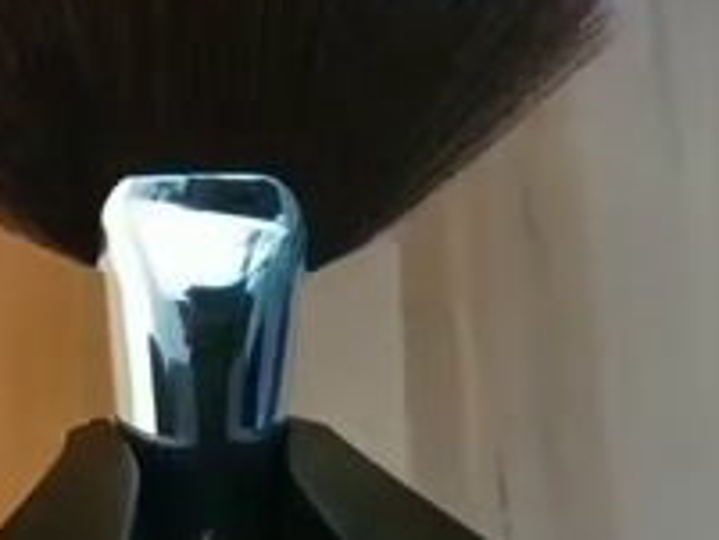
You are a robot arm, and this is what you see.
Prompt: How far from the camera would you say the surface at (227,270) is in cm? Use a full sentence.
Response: The surface at (227,270) is at a depth of 9 centimetres.

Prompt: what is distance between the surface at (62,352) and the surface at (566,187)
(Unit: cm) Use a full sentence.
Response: Between the surface at (62,352) and the surface at (566,187), the distance is 8 centimetres.

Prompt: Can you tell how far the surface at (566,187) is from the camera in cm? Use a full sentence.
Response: The range from the camera to the surface at (566,187) is 18 centimetres.

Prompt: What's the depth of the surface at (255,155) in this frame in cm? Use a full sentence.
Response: Seen from the camera, the surface at (255,155) lies at a depth of 10 centimetres.

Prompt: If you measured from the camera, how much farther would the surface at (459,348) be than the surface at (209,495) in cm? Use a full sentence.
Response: The difference in camera distance, the surface at (459,348) minus the surface at (209,495), is 9 centimetres.

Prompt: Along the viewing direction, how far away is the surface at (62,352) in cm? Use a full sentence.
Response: From the lens, the surface at (62,352) is about 17 centimetres away.

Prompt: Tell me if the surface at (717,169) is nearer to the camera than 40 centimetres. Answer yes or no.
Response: Yes.

